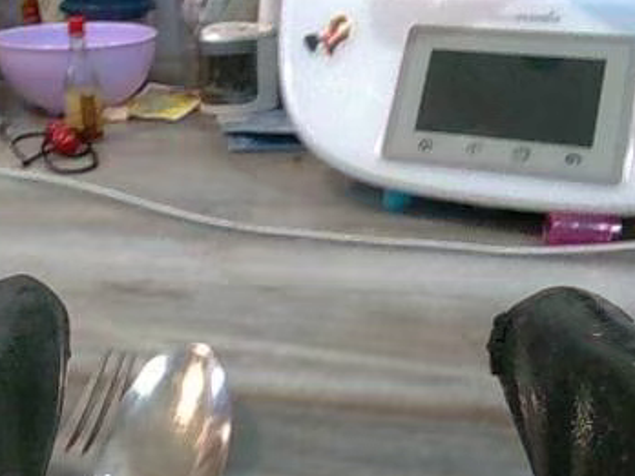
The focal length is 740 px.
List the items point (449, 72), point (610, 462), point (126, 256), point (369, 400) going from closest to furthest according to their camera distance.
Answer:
point (610, 462) < point (369, 400) < point (126, 256) < point (449, 72)

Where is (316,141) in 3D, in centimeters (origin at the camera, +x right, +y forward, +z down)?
(-0.2, 42.1, -5.4)

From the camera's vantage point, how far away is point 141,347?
0.905 ft

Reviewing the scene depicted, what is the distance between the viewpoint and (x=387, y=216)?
414 millimetres

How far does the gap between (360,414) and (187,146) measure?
323mm

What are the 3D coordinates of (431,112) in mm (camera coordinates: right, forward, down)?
(60, 412, -67)

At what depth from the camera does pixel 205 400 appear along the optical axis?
0.782 feet

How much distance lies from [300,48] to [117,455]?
0.29 m

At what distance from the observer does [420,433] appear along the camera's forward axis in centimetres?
23.8

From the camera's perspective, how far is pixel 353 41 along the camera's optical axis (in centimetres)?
43.9

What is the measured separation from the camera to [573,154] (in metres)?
0.39

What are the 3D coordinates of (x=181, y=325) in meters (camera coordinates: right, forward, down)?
(-0.055, 0.295, 0.036)

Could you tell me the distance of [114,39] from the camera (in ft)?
2.14

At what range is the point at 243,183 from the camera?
460mm

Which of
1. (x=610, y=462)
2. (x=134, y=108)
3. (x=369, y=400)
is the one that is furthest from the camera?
(x=134, y=108)

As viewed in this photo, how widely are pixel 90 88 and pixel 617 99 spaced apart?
1.153 ft

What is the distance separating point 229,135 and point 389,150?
0.16 metres

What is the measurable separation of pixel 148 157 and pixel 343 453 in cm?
32.4

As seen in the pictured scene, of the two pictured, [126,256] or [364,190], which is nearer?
[126,256]

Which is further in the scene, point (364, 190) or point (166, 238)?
point (364, 190)

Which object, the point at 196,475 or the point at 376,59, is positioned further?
the point at 376,59

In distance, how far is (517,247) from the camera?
37.8 cm

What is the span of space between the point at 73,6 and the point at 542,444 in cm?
67.9
